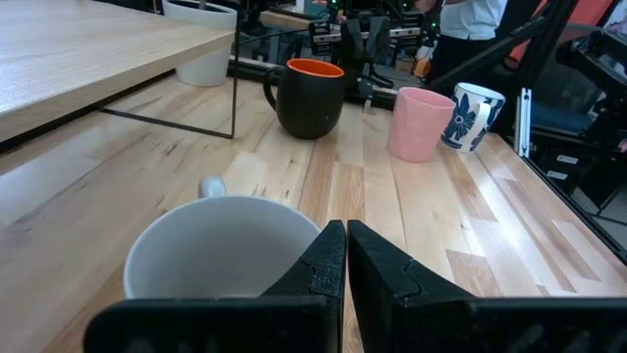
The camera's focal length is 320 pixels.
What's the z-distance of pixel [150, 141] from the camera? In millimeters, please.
Roughly 448 millimeters
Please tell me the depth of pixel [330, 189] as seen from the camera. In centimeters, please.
Roughly 43.6 centimeters
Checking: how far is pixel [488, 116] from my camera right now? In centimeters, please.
Roughly 59.3 centimeters
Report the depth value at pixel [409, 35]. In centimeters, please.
Roughly 52.6 centimeters
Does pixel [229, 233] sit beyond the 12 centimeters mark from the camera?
Yes
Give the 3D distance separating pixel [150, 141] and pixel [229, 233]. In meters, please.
Roughly 0.303 meters
